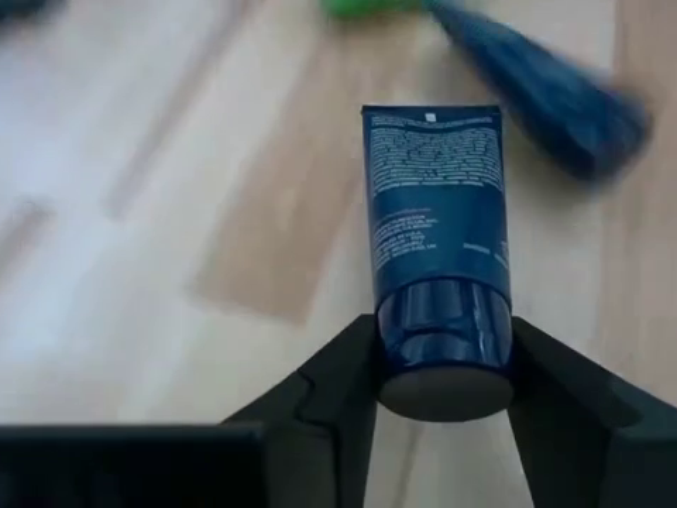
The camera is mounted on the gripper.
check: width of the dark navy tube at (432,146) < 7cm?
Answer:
yes
